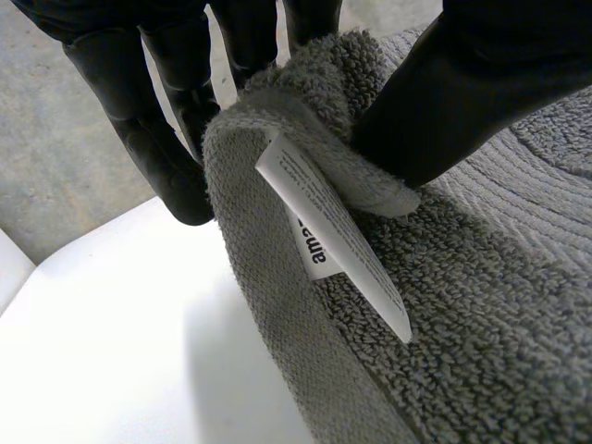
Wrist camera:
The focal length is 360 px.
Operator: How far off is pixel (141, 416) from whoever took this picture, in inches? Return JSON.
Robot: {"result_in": 6.4}
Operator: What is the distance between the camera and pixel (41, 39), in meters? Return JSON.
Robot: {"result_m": 0.433}
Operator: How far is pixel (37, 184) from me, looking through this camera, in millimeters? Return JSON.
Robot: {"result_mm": 480}
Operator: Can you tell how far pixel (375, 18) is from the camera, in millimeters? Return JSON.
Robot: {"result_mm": 559}
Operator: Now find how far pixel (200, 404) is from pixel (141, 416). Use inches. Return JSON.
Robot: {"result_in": 1.3}
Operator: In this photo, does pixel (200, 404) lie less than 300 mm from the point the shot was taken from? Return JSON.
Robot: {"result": true}
